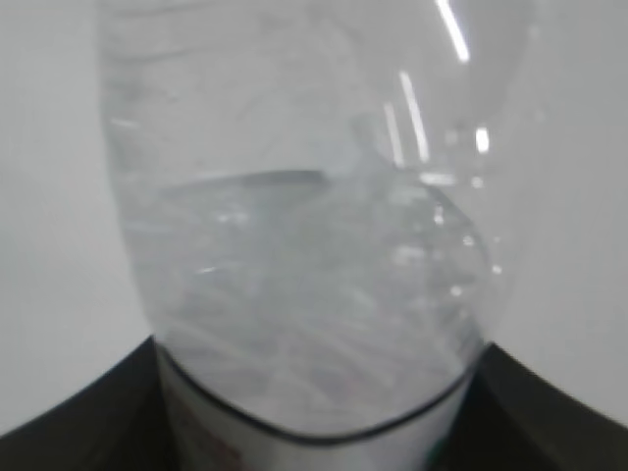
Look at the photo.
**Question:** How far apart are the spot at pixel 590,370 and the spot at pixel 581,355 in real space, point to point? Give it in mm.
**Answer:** 10 mm

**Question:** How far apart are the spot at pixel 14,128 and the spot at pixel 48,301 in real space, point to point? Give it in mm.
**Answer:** 124 mm

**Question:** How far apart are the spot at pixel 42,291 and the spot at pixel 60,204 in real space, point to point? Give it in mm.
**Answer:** 59 mm

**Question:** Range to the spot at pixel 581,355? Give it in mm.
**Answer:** 314 mm

